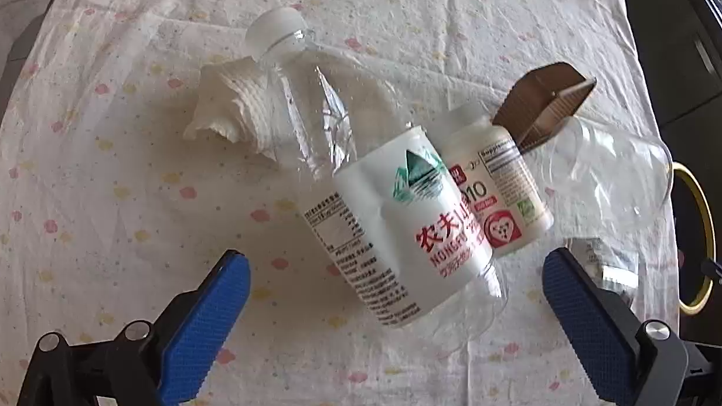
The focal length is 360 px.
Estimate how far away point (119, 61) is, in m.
0.170
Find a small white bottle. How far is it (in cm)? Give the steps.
Location: (481, 154)
Endpoints: (454, 109), (529, 242)
Size in pixels = √((529 - 454)² + (242 - 109)²) = 153 px
True size ≈ 8.1 cm
Distance = focal length · true size / size in pixels = 360 · 8.1 / 153 = 19.1 cm
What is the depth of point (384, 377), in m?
0.165
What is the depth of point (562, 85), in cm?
19.6
